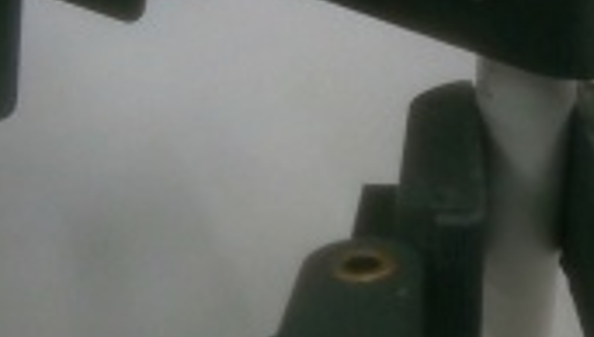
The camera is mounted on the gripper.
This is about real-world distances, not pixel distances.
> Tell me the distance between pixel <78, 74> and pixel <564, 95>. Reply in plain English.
Taking depth into account, pixel <78, 74> and pixel <564, 95> are 0.213 meters apart.
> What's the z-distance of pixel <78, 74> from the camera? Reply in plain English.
From the look of it, pixel <78, 74> is 0.271 meters from the camera.
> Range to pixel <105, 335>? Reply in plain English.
The z-distance from the camera to pixel <105, 335> is 0.197 meters.
